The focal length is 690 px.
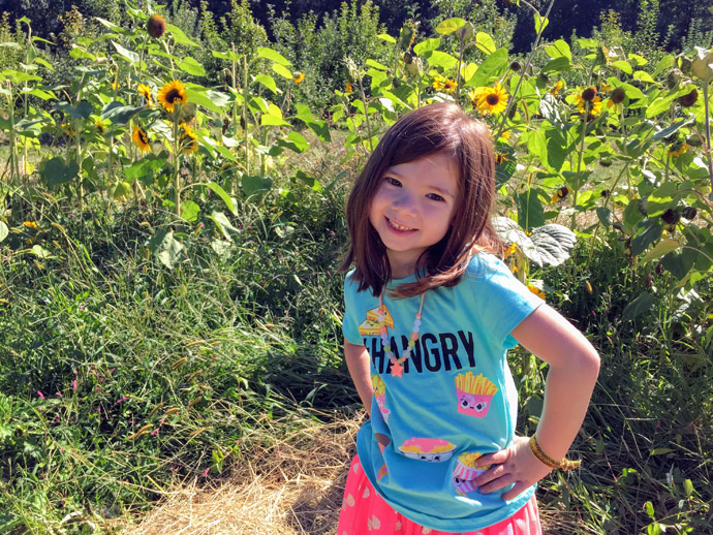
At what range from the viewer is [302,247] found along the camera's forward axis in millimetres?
3078

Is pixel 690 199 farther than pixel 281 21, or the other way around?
pixel 281 21

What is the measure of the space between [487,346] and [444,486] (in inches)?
8.9

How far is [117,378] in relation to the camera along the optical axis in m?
2.20

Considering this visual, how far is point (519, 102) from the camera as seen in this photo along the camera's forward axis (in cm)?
239

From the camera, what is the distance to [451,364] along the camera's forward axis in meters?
1.10

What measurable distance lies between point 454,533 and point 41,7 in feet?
42.9

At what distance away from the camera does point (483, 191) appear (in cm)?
112

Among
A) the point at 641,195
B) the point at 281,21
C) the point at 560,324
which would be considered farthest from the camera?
the point at 281,21

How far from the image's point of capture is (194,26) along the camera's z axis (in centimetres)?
1038

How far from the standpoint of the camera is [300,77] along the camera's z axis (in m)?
3.38

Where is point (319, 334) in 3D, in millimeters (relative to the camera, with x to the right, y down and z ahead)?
(-141, 256, 2639)

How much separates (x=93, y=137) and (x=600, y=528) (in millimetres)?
2589

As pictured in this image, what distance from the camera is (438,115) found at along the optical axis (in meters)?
1.11

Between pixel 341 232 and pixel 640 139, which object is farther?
pixel 341 232

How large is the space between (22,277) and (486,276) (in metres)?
2.29

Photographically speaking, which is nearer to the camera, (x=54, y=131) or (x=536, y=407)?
(x=536, y=407)

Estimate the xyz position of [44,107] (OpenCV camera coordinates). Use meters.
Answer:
(-3.16, -1.62, 6.97)

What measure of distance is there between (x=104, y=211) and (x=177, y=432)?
1.41 meters

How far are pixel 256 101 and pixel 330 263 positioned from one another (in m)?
0.82

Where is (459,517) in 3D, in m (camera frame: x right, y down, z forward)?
(0.16, 0.39, 1.06)

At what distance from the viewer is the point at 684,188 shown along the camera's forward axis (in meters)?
1.91

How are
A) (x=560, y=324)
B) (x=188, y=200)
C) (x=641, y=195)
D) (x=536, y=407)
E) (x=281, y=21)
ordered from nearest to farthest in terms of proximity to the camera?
1. (x=560, y=324)
2. (x=536, y=407)
3. (x=641, y=195)
4. (x=188, y=200)
5. (x=281, y=21)
